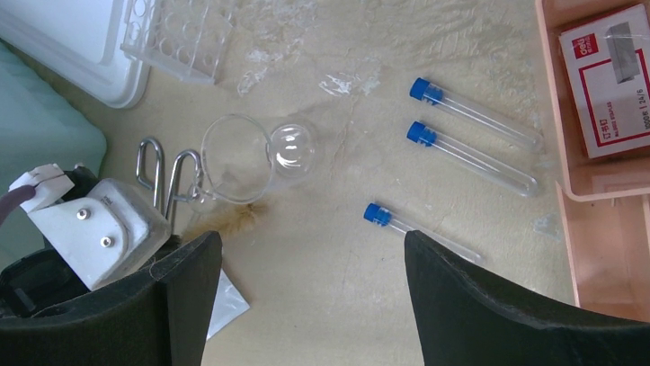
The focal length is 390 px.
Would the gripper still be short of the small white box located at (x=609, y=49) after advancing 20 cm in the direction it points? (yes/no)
No
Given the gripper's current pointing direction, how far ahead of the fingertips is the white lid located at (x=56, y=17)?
29.4 cm
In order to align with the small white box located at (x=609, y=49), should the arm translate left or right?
Right
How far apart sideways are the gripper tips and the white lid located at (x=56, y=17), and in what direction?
25.4 cm to the left
